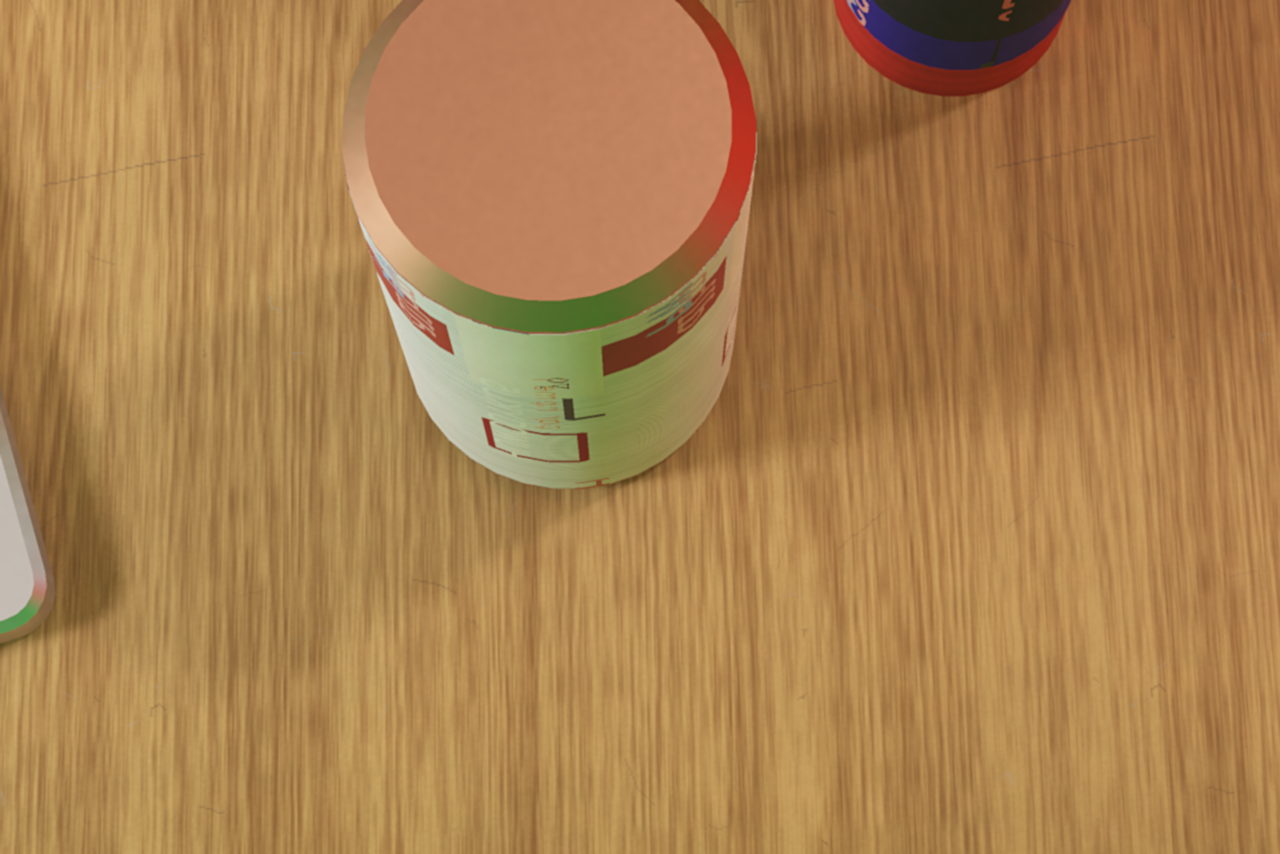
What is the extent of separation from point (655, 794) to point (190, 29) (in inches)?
7.32

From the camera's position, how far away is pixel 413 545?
0.53 metres

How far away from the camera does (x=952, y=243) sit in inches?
21.25

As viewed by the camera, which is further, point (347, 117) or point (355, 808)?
point (355, 808)

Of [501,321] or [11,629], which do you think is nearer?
[501,321]

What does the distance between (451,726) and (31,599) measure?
0.09 m

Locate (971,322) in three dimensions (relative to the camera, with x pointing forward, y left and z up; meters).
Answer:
(0.536, -0.067, 0.021)

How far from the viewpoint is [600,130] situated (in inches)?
16.40

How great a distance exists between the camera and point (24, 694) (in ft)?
1.70

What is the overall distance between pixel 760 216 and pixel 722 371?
0.04 meters

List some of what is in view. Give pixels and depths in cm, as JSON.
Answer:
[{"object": "can", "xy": [556, 222], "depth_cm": 41.3}]

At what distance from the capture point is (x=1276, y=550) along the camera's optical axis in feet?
1.72

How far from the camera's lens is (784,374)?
1.750ft

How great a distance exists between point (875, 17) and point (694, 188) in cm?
12.6

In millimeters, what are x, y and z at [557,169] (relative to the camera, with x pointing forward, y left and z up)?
(415, 13, 40)

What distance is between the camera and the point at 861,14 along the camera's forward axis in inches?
20.92

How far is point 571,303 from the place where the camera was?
1.347 feet

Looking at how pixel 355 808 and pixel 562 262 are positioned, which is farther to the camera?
pixel 355 808
